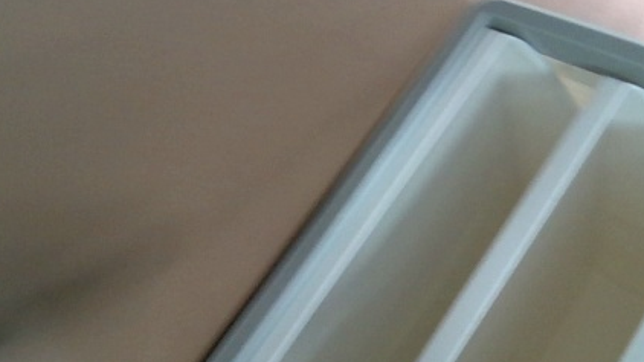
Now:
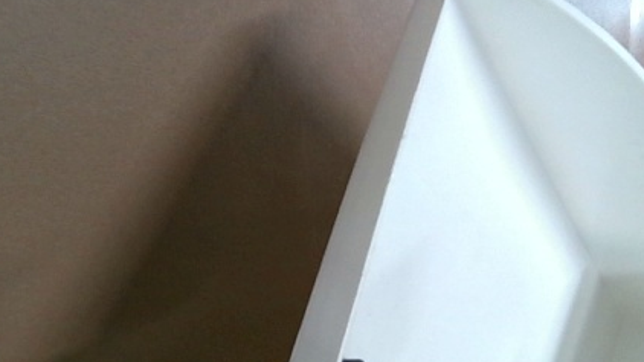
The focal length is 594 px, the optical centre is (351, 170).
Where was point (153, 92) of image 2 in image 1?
out of view
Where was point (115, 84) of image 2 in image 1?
out of view
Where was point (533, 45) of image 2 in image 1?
out of view
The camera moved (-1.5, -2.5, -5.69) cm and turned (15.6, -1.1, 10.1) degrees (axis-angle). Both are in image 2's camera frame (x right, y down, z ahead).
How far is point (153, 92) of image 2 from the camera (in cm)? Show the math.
Match in image 1: out of view, so can't triangulate
Depth by eye ~ 18.8 cm
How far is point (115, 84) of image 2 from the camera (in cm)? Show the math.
Match in image 1: out of view, so can't triangulate
Depth by eye ~ 17.7 cm
